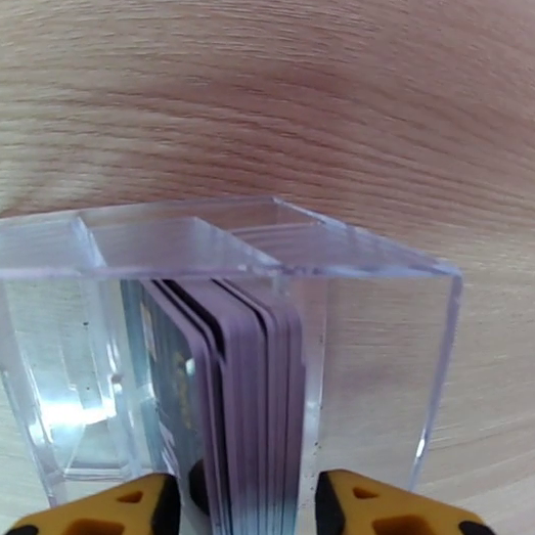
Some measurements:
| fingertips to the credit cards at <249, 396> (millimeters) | 36 |
